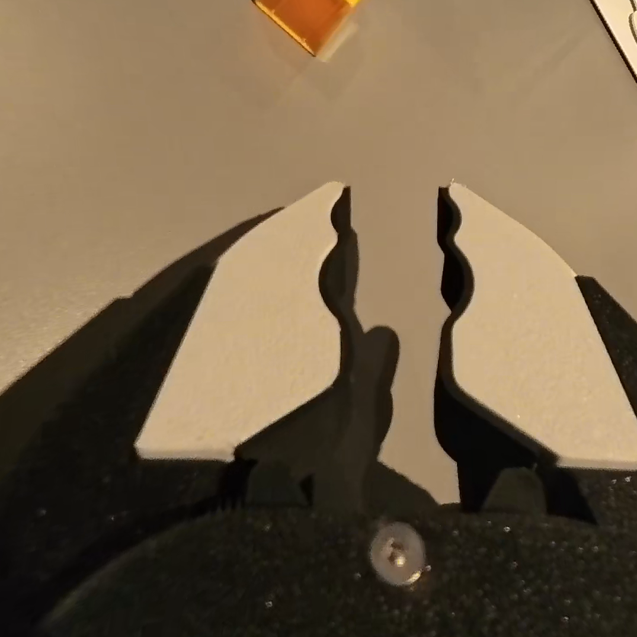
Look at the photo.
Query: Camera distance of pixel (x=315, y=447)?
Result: 8.0 cm
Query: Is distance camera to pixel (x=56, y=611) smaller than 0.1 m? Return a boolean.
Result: true
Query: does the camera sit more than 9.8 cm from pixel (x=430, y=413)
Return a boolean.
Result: true
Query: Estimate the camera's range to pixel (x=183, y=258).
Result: 14.6 cm
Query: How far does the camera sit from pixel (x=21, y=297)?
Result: 12.7 cm
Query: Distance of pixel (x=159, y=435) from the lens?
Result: 7.2 cm
